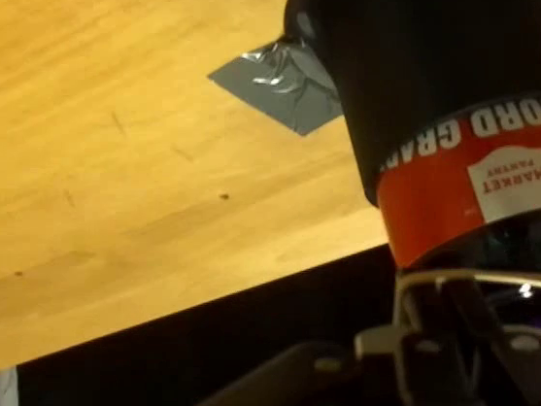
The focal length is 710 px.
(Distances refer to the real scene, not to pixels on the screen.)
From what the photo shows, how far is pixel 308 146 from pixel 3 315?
258 millimetres

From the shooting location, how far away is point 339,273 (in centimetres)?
75.6

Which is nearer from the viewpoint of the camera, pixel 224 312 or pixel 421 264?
pixel 421 264

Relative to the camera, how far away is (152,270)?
0.46 meters

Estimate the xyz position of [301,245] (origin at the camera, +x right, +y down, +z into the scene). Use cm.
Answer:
(2.1, 2.8, 47.1)

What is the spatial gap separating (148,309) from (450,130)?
371 mm

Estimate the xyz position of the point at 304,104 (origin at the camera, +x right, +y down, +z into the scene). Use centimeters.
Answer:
(1.5, -4.3, 30.8)

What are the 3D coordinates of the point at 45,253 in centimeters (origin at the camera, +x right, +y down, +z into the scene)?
(-12.4, 2.8, 40.1)

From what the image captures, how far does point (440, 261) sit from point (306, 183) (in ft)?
0.63

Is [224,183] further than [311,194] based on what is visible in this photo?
No

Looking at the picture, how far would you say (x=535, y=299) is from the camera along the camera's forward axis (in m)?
0.18

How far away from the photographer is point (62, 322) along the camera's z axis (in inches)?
20.38

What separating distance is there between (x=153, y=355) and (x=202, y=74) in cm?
61.0

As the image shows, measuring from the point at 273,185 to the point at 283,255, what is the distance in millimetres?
117

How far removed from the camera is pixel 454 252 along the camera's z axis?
19.4cm

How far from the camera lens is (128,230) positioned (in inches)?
15.59

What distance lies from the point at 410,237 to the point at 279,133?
0.14 metres

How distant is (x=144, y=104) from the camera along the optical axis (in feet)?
0.94

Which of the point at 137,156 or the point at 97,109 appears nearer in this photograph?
the point at 97,109

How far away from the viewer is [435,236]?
19.7 cm

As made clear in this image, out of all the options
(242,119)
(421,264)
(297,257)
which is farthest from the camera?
(297,257)

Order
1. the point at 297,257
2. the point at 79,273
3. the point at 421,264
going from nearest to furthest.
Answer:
1. the point at 421,264
2. the point at 79,273
3. the point at 297,257

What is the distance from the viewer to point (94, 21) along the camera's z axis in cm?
23.9
